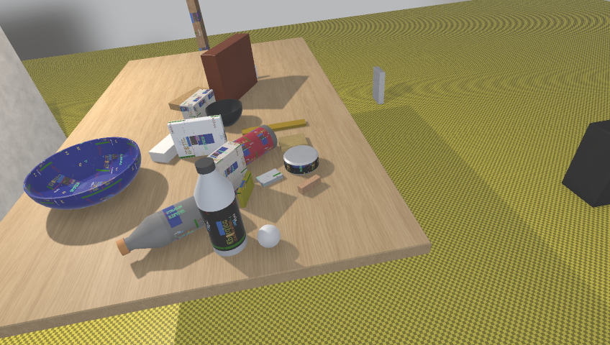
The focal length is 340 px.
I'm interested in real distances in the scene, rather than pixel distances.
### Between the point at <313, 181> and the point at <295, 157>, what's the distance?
8.8 cm

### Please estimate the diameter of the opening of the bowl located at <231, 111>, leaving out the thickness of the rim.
10.7 cm

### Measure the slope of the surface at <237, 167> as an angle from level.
90 degrees

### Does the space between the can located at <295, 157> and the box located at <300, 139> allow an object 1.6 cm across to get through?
yes

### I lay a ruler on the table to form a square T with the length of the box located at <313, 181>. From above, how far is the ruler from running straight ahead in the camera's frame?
41 degrees

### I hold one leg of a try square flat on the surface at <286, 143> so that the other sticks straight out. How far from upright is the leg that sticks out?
2 degrees

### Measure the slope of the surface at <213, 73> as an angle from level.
90 degrees

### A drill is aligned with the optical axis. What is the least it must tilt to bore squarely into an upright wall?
37 degrees

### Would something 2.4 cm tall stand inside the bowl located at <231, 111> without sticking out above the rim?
yes

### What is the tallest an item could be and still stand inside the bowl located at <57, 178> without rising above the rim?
7.3 cm

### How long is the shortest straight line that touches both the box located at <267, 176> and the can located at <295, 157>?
1.9 cm

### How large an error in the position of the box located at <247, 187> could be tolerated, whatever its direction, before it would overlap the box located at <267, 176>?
1.4 cm

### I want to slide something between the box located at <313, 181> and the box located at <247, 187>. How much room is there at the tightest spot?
10.7 cm

